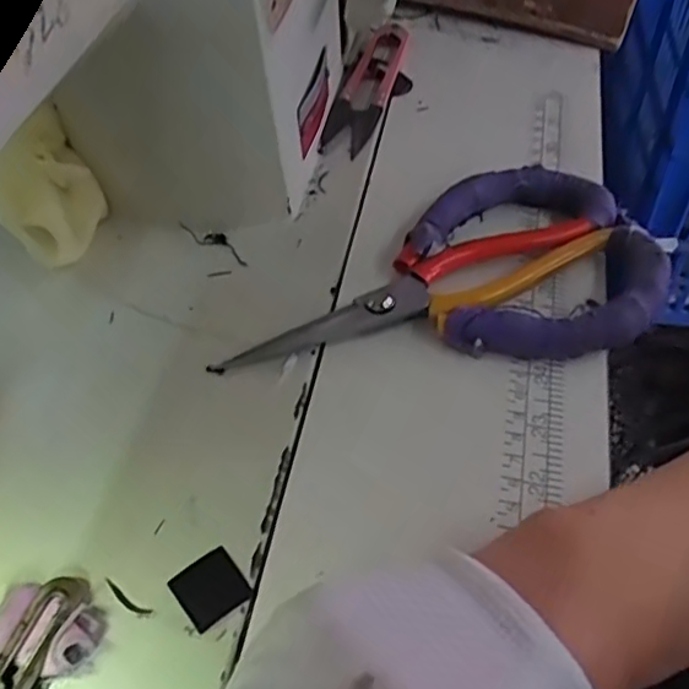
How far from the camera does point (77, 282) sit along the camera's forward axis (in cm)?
33.0

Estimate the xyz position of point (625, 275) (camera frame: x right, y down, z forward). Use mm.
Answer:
(127, -31, 324)

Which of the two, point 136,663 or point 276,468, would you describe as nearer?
point 136,663

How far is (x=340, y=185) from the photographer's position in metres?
0.369

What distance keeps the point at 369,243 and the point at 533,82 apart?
0.161 m

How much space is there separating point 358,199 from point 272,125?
0.233 feet

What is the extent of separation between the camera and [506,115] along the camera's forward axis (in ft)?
1.322

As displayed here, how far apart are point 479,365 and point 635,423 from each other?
900 millimetres

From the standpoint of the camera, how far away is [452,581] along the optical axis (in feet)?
0.665

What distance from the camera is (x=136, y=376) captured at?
0.300m

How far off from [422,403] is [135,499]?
0.116 metres

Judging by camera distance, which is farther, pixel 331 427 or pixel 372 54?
pixel 372 54

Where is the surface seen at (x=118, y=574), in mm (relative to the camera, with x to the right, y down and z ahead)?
(-79, 80, 250)

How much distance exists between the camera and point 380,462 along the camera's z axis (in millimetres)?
275

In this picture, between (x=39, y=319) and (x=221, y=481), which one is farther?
(x=39, y=319)

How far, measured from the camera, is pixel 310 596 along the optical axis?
0.195 metres

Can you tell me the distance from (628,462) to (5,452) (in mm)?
997

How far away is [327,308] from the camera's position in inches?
12.74

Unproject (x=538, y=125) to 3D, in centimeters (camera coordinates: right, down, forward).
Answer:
(10.8, -12.1, 39.9)

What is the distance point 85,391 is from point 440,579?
170mm

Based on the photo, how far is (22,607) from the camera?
0.238 metres

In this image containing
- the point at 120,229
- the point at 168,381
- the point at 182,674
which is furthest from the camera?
the point at 120,229

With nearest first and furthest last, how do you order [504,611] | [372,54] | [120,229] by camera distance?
1. [504,611]
2. [120,229]
3. [372,54]
